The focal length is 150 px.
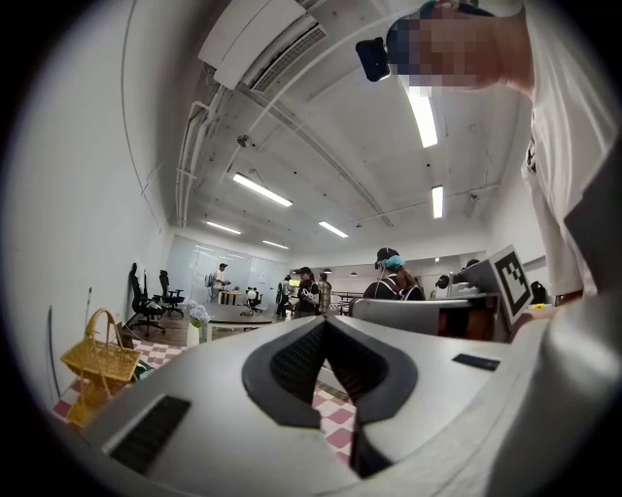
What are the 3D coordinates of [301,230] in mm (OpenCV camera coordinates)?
(-811, -557, 6095)

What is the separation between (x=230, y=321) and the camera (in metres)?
1.358

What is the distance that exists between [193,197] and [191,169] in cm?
279.2

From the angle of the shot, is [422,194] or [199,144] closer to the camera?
[199,144]

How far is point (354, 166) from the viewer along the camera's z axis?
100.25 inches

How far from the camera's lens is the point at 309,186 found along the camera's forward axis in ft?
11.076

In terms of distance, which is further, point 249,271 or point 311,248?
point 311,248

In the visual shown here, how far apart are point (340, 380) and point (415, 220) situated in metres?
5.047

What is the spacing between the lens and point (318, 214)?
463.2cm

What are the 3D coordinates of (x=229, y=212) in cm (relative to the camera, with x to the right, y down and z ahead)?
(-313.0, -108.9, 450.7)

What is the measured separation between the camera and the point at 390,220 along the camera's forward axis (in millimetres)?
4414

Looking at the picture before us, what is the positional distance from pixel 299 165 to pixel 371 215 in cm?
268.3

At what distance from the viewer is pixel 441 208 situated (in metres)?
2.441

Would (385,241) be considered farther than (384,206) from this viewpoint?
Yes

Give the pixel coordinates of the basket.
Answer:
[97,358]

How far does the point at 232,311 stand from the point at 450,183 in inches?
185.68

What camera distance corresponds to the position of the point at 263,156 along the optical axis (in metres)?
2.532

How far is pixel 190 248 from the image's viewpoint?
12.803 ft
